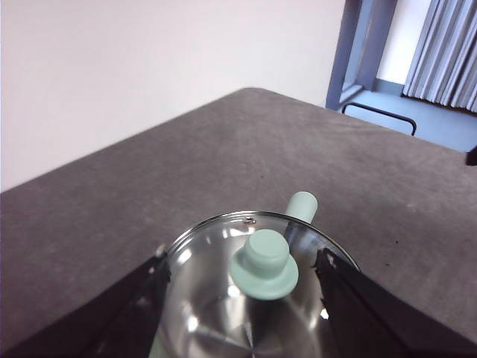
fingertips to the mint knob @ (262, 262) under 5.7 cm? Write 1 for yes and 0 for no.
Answer: 0
